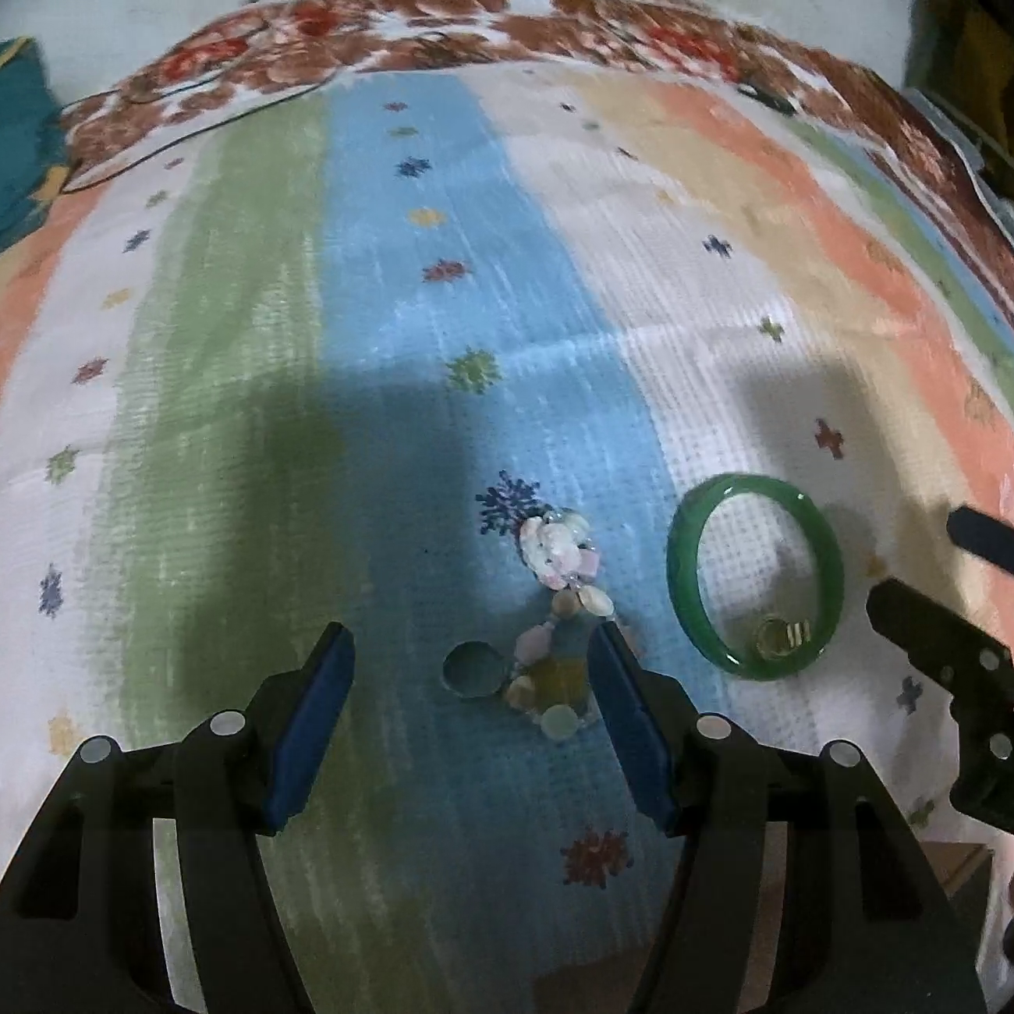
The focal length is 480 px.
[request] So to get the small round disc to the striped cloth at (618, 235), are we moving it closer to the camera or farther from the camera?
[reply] farther
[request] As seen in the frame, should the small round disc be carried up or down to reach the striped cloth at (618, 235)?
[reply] up
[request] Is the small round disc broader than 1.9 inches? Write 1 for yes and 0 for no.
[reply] 0
